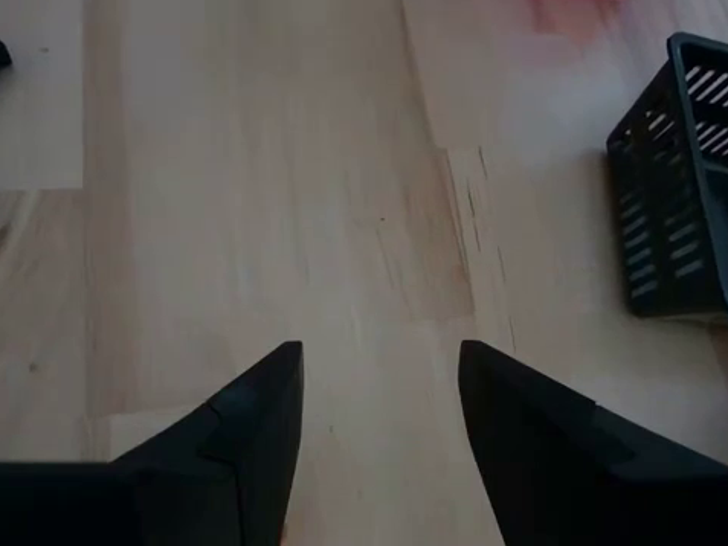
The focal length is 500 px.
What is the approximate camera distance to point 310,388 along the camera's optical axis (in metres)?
0.169

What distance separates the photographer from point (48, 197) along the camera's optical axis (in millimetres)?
163

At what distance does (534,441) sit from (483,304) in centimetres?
12.6

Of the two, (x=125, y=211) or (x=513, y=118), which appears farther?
(x=513, y=118)

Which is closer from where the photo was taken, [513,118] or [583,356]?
[583,356]

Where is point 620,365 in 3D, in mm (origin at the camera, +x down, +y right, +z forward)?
(37, 104, 208)

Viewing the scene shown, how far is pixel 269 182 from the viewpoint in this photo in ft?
0.617

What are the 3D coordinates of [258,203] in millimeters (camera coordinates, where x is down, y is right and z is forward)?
(-26, -40, 184)

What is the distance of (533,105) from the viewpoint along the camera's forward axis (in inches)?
9.40

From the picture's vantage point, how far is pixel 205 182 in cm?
18.1

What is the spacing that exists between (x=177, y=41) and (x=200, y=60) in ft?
0.040

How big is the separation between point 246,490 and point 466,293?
5.78 inches

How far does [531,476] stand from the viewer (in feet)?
0.249

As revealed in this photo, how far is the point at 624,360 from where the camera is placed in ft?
0.686

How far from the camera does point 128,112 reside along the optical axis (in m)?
0.181

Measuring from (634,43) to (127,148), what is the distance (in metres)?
0.262

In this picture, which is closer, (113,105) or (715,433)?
(113,105)

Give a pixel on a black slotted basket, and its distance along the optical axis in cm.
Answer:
(722, 191), 25.2 cm
